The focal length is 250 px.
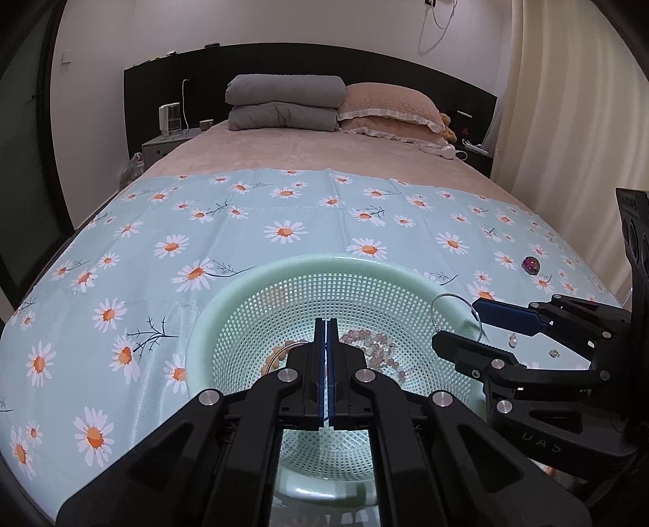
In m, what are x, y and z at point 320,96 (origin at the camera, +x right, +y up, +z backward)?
(-0.019, 0.876, -1.095)

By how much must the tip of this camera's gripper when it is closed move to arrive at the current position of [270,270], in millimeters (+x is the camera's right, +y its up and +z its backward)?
(-46, 29, -80)

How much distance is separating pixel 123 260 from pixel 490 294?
0.55 metres

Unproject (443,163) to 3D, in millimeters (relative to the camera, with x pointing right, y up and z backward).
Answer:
(536, 455, -972)

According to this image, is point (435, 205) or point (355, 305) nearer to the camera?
point (355, 305)

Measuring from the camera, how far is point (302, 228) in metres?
0.39

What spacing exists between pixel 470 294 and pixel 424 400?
0.30 meters

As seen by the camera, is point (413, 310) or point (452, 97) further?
point (452, 97)

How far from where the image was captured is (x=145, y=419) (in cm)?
13.9

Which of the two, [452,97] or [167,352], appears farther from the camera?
[452,97]

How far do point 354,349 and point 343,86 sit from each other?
1420 mm

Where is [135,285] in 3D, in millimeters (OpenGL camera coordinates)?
(-241, -28, -252)

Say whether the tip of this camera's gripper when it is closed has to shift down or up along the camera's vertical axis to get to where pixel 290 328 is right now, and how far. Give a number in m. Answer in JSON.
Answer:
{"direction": "down", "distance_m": 0.028}

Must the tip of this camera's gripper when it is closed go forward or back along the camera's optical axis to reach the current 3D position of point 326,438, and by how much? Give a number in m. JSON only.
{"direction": "forward", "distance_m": 0.025}

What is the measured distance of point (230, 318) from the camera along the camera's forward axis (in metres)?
0.18

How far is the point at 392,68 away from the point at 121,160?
2.14m

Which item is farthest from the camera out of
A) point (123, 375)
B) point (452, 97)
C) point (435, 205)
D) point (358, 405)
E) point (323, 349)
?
point (452, 97)

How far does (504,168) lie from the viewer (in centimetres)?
131.3

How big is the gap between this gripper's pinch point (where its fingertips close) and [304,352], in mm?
36

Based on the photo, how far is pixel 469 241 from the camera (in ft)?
1.41

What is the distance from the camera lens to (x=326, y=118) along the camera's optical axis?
117.3cm

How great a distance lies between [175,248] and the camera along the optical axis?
320mm

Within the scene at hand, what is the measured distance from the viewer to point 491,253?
412 mm

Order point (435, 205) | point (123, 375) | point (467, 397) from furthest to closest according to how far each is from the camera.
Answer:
point (435, 205) > point (123, 375) > point (467, 397)

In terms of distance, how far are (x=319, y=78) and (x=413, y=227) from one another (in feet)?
3.84

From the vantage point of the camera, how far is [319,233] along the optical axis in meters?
0.38

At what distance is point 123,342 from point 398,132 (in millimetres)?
1516
